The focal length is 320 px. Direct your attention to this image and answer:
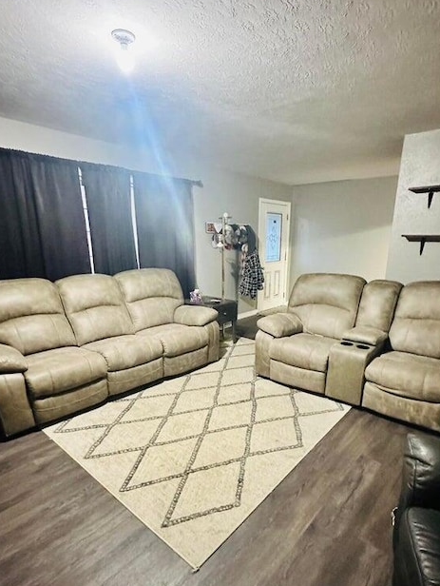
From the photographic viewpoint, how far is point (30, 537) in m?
1.46

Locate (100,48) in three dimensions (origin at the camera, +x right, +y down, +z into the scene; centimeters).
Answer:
(-63, -127, 194)

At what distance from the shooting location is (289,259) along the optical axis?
6.75 meters

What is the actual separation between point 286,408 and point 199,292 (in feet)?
7.07

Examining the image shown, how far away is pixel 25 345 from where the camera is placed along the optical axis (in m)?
2.76

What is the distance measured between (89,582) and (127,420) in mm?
1274

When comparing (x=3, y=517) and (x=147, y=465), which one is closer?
(x=3, y=517)

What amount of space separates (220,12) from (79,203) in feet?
8.02

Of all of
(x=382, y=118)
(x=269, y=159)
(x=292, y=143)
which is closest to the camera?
(x=382, y=118)

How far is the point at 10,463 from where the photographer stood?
6.56 ft

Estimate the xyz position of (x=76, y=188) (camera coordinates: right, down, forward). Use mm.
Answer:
(-1457, -1022, 3533)

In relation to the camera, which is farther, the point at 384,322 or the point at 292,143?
the point at 292,143

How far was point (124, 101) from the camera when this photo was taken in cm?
264

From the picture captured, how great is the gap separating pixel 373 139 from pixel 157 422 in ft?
11.3

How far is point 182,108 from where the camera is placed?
2746mm

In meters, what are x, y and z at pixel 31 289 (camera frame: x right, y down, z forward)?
(-1.70, 0.00, 3.02)

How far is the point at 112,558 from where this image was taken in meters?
1.34

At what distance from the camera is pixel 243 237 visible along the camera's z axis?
16.9 feet

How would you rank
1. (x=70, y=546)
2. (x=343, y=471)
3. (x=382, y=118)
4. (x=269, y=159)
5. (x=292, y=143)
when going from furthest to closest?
(x=269, y=159) > (x=292, y=143) > (x=382, y=118) > (x=343, y=471) > (x=70, y=546)

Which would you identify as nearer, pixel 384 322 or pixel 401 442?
pixel 401 442

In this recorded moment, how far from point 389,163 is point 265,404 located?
12.3 feet

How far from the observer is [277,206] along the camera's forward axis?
20.5ft

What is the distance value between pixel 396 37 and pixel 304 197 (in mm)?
4812
